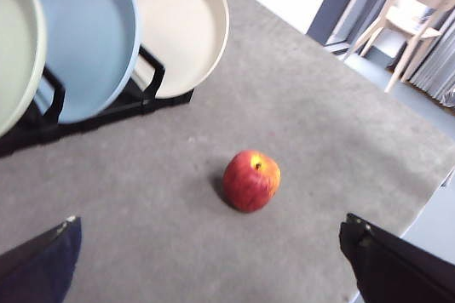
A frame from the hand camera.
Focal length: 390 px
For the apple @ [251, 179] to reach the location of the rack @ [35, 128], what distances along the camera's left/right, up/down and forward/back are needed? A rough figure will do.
26 centimeters left, 6 centimeters up, 0 centimeters back.

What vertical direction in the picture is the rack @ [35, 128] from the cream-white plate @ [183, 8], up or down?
Down.

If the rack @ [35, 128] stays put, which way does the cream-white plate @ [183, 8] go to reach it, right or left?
Left.

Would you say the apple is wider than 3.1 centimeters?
Yes.

